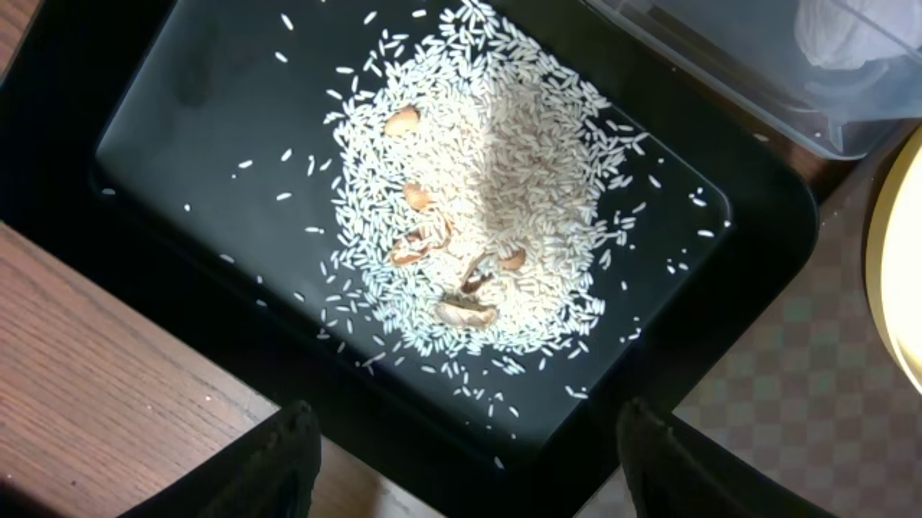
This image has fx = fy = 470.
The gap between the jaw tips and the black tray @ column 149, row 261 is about 17.7 centimeters.
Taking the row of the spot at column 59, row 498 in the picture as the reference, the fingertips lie above it.
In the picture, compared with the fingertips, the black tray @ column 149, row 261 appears higher.
